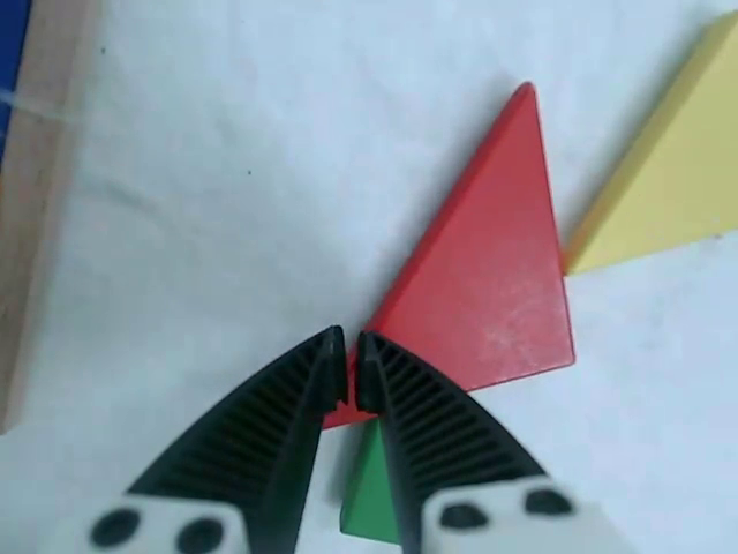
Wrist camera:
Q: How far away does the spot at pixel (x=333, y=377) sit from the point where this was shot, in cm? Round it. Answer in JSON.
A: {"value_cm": 12}
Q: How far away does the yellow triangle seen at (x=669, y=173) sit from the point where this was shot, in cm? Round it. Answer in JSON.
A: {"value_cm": 12}
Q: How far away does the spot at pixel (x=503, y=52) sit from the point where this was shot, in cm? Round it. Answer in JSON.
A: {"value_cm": 12}
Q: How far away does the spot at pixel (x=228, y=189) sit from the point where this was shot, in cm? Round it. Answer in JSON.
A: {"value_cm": 12}
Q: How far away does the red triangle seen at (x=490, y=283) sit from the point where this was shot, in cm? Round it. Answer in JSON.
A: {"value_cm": 12}
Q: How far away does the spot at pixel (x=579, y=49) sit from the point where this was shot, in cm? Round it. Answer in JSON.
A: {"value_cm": 12}
